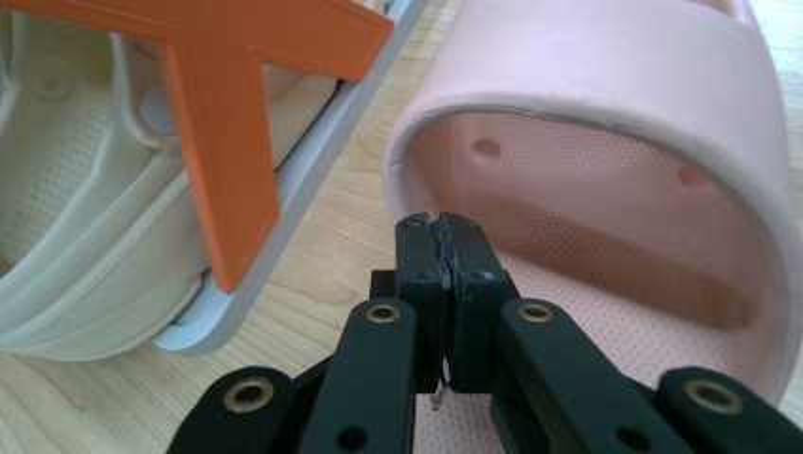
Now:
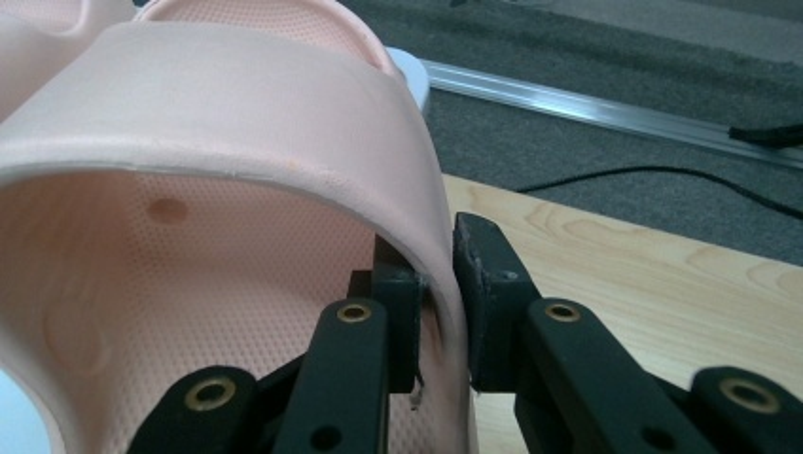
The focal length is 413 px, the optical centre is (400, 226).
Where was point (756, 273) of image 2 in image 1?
out of view
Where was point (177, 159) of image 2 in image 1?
moved
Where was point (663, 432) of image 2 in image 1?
on the gripper
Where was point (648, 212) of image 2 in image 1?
out of view
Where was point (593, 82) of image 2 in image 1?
out of view
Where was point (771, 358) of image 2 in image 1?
out of view
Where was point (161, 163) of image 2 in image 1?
moved
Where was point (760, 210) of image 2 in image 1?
out of view
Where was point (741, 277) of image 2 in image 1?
out of view
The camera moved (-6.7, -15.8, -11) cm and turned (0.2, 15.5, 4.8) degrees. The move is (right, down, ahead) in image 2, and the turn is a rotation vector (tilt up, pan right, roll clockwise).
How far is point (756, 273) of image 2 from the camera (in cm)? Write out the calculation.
Match in image 1: out of view, so can't triangulate
Estimated depth ≈ 30.7 cm
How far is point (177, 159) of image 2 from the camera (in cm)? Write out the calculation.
Match in image 1: it moved, so can't triangulate
Estimated depth ≈ 6.8 cm
